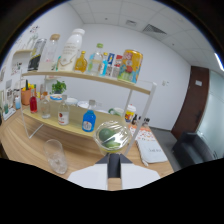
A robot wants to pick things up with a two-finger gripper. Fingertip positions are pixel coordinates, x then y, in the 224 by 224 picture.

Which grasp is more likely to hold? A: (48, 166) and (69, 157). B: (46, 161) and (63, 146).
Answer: B

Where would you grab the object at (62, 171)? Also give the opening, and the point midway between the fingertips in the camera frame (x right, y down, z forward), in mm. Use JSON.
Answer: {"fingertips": [[42, 155], [66, 150]], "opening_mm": 87, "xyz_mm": [-172, 121, 196]}

